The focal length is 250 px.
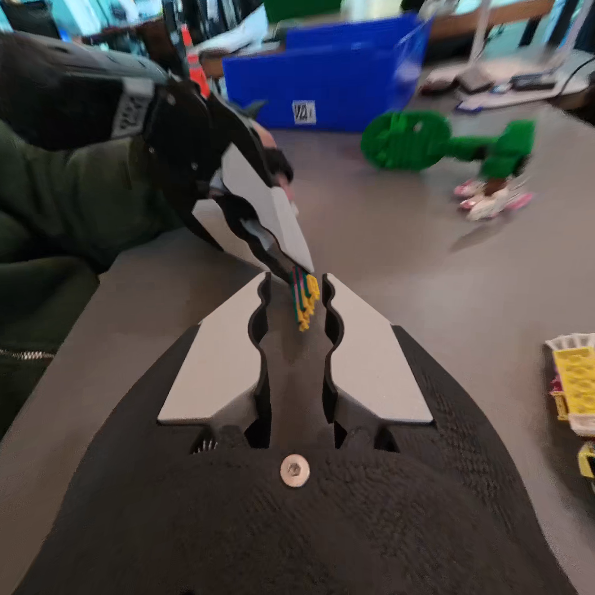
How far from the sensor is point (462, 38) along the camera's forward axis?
1.833ft

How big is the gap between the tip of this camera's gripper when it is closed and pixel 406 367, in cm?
9.1

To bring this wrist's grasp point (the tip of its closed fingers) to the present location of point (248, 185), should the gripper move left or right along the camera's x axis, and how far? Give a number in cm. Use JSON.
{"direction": "left", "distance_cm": 3.3}

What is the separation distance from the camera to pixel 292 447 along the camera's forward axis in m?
0.146

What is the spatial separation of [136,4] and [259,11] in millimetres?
5027

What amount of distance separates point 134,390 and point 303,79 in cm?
46.1

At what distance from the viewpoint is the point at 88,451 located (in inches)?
2.25

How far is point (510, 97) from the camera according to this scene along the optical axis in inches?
15.39

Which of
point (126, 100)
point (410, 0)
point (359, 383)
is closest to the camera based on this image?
point (359, 383)

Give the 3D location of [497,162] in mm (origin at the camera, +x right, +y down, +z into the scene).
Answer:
(187, -126, 234)

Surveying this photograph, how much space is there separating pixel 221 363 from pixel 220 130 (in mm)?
162

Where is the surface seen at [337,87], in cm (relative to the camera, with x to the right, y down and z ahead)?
(5.7, -30.0, 35.7)

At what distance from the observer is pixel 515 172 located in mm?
240

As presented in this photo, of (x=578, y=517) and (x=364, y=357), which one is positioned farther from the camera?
(x=578, y=517)

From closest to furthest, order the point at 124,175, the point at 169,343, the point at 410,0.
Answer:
the point at 169,343, the point at 124,175, the point at 410,0

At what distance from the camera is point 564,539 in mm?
110

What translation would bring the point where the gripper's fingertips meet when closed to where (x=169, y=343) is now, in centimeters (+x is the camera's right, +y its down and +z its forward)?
(-10.4, 5.1, 4.9)

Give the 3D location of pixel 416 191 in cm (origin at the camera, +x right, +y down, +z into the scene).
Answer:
(13.5, -12.1, 28.4)

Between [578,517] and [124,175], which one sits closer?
[578,517]

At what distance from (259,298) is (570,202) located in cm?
31.7

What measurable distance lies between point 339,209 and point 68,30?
649.4 centimetres

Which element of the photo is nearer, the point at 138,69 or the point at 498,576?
the point at 498,576

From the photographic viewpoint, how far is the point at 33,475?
0.156 meters

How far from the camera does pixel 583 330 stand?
6.43 inches

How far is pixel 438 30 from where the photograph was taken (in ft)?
1.736

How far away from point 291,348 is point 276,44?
0.718 metres

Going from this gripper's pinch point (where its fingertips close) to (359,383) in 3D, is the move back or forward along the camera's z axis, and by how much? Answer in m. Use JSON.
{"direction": "back", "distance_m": 0.081}
